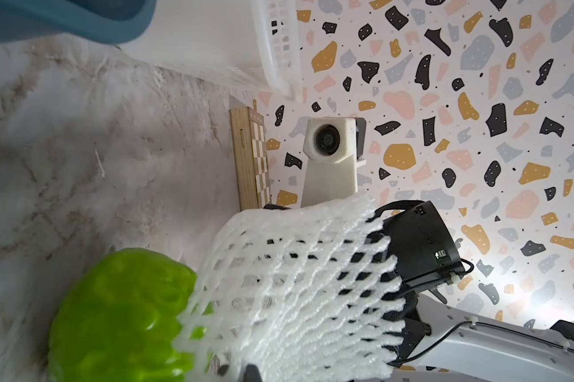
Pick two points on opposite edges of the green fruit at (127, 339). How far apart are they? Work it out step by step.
Physical size: about 5.0 cm
Endpoints: (49, 338), (171, 341)
Apparent size = sqrt((171 - 49)^2 + (341 - 338)^2) = 122 px
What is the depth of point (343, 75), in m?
0.615
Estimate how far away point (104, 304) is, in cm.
11.6
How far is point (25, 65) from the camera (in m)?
0.130
